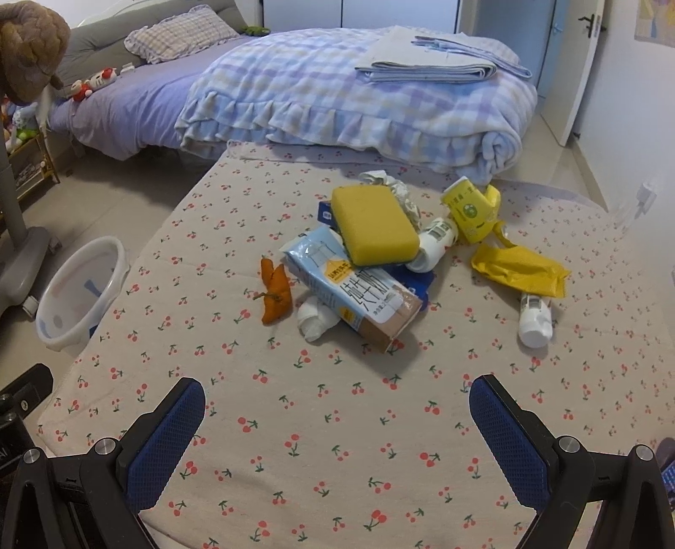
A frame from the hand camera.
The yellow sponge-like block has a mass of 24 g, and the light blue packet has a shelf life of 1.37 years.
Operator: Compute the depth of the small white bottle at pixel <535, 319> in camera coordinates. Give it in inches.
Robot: 9.8
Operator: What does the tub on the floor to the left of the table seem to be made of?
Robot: It seems to be made of plastic.
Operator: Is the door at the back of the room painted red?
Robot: No, the door is white.
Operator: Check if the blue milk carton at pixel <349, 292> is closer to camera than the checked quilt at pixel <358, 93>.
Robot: Yes
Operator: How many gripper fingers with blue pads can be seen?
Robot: There are two gripper fingers with blue pads.
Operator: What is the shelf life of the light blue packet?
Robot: The light blue packet has a shelf life of 1.37 years.
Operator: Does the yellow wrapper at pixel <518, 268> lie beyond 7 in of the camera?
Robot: Yes
